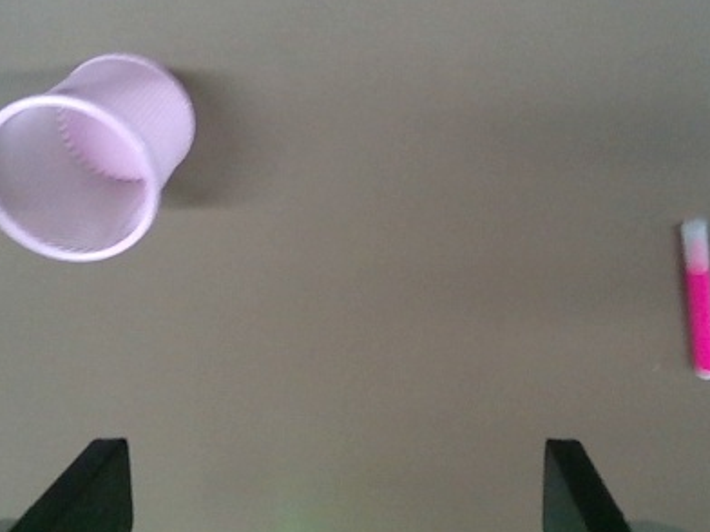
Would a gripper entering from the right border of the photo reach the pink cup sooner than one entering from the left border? No.
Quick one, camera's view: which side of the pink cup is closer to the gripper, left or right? Right.
